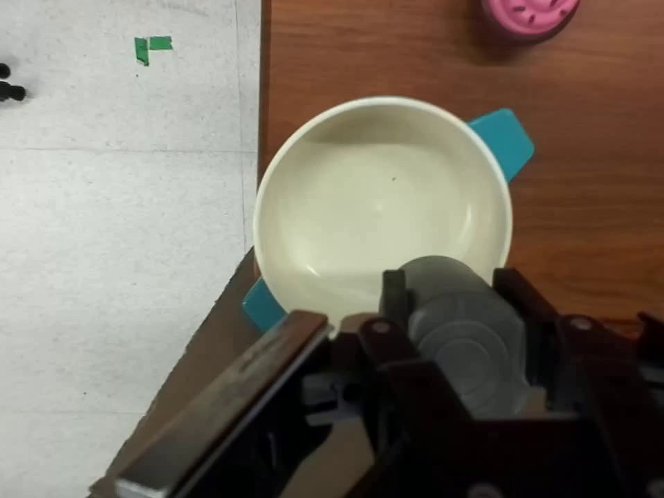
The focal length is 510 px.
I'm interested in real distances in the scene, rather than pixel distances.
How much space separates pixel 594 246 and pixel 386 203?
13.3cm

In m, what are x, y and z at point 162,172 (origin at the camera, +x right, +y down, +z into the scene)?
(-0.336, -0.153, 1.038)

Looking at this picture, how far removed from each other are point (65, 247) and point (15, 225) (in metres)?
0.103

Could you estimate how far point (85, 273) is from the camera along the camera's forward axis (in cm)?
109.8

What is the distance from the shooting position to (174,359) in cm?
114.1

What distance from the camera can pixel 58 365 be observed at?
45.42 inches

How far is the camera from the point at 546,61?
271mm

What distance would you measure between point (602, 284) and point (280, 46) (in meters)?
0.238

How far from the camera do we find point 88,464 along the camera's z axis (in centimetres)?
121.9

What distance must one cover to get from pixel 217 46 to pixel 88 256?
504 mm

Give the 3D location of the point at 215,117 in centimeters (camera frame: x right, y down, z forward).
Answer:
(-22.6, -25.6, 100.8)

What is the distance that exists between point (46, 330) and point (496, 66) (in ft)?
3.750

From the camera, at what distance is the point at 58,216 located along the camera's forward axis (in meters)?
1.069

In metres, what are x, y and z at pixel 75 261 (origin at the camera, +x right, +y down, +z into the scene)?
(-0.529, 0.027, 1.092)

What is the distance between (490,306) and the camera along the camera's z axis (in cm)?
13.5

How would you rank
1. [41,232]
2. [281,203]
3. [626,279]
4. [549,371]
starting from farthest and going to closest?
[41,232]
[626,279]
[281,203]
[549,371]

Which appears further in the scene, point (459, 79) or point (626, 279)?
point (626, 279)

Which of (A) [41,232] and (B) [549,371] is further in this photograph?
(A) [41,232]

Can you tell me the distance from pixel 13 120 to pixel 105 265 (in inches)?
12.78

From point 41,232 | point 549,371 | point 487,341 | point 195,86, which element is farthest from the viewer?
point 41,232

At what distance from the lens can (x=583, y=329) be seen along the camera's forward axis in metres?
0.121

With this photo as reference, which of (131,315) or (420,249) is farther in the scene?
(131,315)

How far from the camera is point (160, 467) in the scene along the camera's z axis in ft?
0.268
